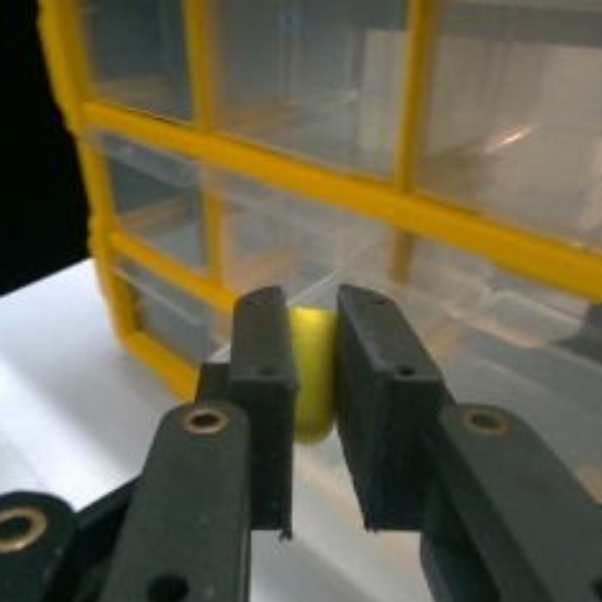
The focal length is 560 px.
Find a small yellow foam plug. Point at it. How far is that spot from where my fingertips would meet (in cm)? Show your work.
Where the fingertips would meet: pixel (304, 339), depth ≈ 11.2 cm
Small yellow foam plug: pixel (311, 321), depth ≈ 10.0 cm
Forward = object depth - fingertip depth = 10.0 - 11.2 = -1.2 cm
Right of the fingertips ≈ 0.0 cm
Down from the fingertips ≈ -0.4 cm
Total distance = sqrt(forward^2 + right^2 + down^2) = sqrt((-1.2)^2 + 0.0^2 + (-0.4)^2) = 1.3 cm
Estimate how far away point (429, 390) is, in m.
0.074
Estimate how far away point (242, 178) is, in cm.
27.9
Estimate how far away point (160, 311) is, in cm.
43.8
